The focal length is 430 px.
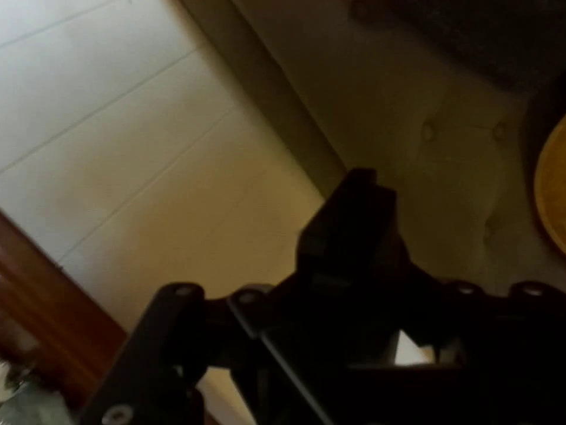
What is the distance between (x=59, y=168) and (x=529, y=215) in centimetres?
57.7

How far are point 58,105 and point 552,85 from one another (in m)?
0.615

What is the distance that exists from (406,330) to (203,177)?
0.379m

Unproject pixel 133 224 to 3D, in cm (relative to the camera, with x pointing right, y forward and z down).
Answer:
(-14.2, 40.7, 1.1)

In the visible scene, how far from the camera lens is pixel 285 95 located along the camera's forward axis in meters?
0.521

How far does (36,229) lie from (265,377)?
0.306 metres

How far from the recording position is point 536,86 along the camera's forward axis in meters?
0.546

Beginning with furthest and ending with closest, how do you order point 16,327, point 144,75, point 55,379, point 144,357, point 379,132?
point 379,132 > point 144,75 > point 55,379 > point 16,327 > point 144,357

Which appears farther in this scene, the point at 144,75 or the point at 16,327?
the point at 144,75

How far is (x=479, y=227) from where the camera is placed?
1.856 ft

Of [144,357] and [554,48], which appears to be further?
[554,48]

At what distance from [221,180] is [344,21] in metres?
0.215

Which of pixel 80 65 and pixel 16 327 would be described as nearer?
pixel 16 327

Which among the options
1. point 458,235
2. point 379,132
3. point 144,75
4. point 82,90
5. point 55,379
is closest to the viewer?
point 55,379

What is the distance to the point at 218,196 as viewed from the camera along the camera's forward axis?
489mm

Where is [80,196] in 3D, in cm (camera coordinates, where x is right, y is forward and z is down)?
(-17.8, 37.7, -1.4)

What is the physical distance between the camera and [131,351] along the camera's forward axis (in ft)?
0.319

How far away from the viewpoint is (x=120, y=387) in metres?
0.087

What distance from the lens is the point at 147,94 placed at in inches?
17.84

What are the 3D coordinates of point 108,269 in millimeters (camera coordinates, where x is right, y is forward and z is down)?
(-154, 379, 50)

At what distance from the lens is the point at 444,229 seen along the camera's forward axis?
0.553m

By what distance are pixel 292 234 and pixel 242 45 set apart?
238 millimetres

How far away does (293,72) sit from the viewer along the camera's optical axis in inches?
19.01
